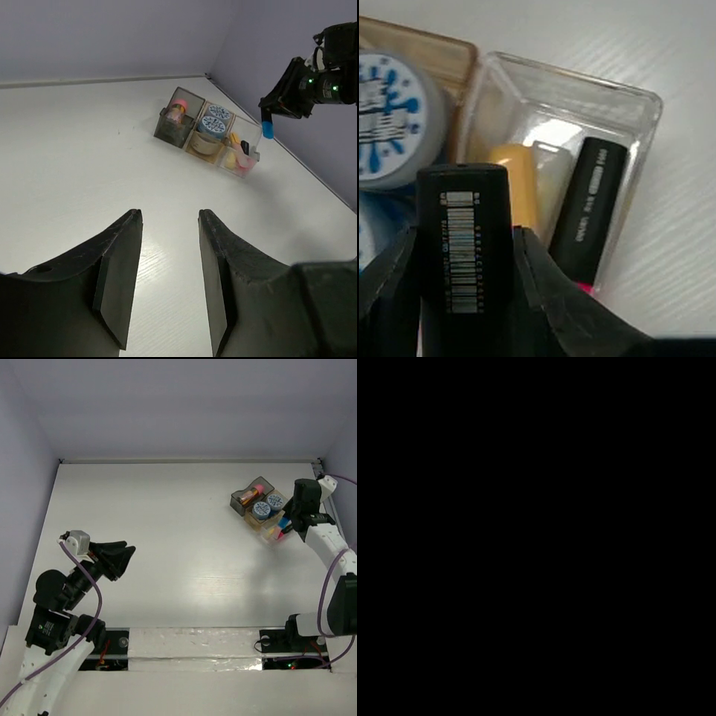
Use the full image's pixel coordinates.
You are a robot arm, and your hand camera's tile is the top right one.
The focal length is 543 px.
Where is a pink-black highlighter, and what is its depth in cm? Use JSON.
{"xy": [588, 203], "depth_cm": 26.8}
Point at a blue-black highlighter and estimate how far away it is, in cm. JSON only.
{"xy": [468, 319], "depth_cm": 13.5}
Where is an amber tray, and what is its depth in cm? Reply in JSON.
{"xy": [429, 48], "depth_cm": 24.6}
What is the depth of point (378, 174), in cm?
23.7
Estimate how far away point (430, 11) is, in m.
0.321
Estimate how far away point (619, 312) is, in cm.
27.6
